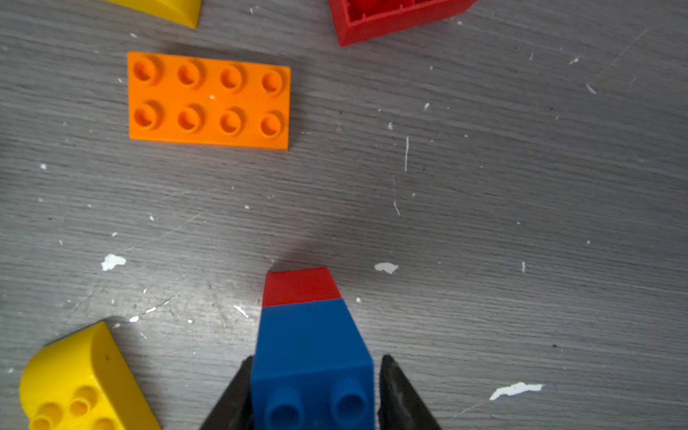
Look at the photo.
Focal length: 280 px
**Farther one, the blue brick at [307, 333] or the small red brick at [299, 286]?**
the small red brick

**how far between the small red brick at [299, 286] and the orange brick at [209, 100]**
0.077 meters

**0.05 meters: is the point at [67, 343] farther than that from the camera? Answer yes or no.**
yes

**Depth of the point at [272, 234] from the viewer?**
0.135 meters

